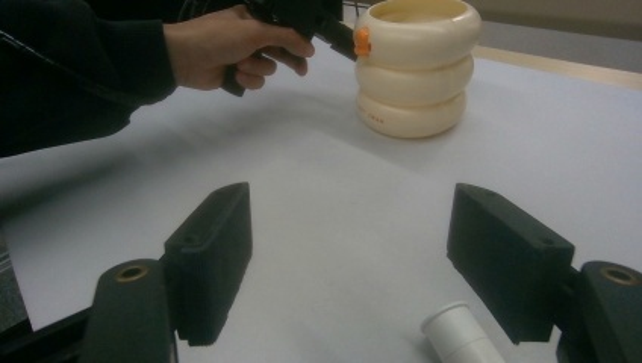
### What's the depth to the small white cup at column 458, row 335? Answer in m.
Around 0.147 m

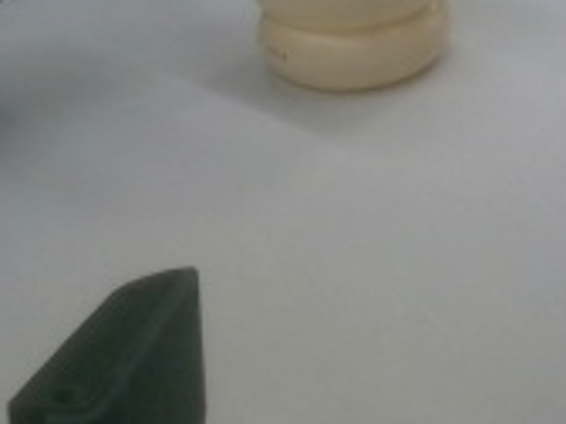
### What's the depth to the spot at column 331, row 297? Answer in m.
Around 0.263 m

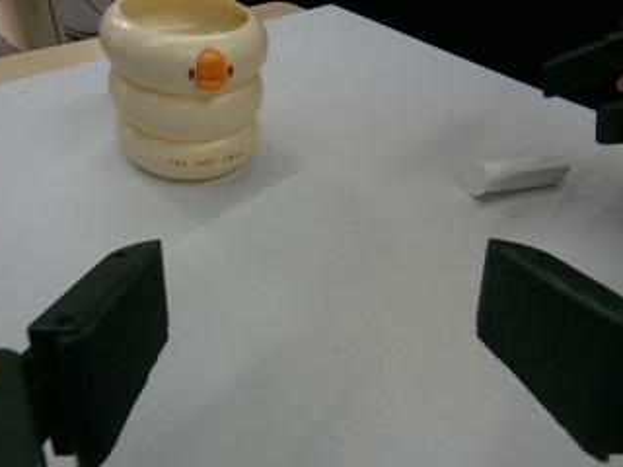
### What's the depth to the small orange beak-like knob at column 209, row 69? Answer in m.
Around 0.234 m

